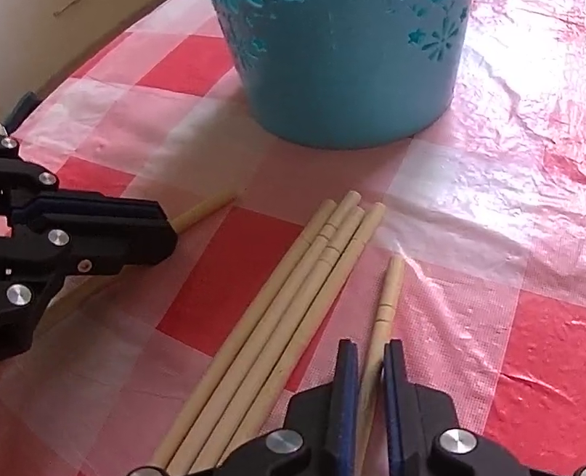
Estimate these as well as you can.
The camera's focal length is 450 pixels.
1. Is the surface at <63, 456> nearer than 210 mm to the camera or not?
yep
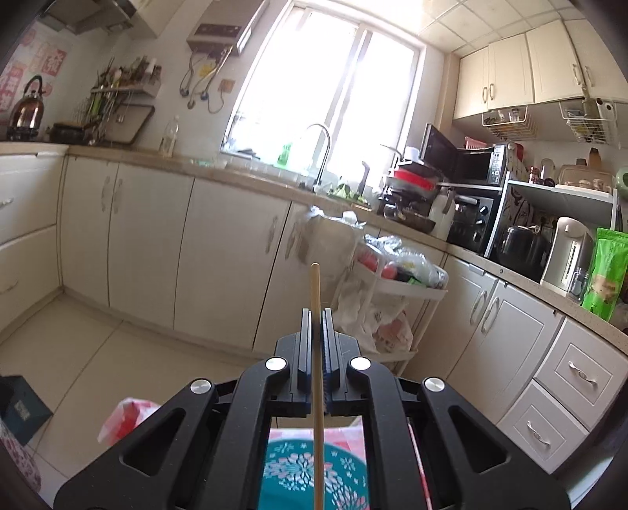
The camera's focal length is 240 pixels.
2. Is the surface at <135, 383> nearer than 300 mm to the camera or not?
nope
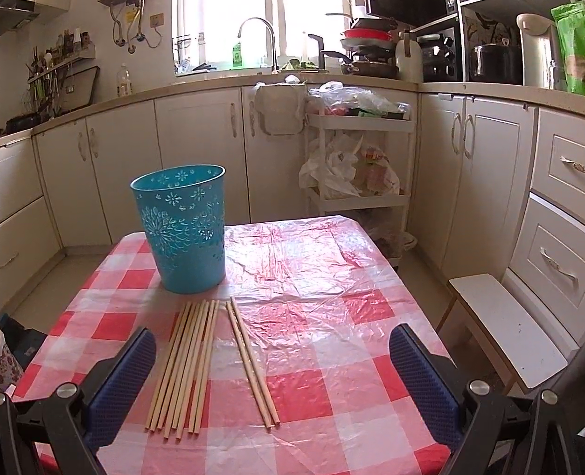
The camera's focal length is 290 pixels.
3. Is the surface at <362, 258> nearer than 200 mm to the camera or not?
nope
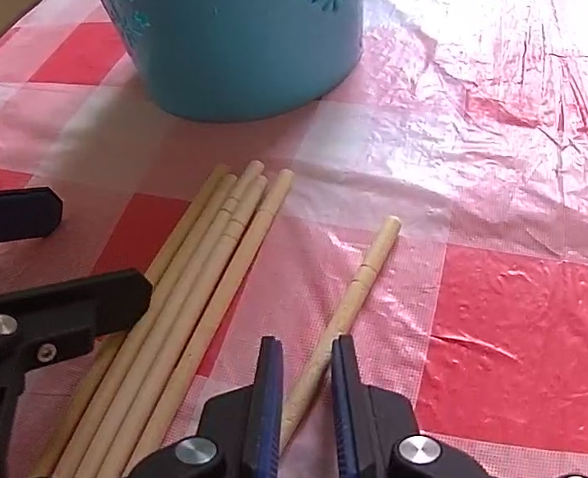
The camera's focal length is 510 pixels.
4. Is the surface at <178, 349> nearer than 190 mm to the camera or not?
yep
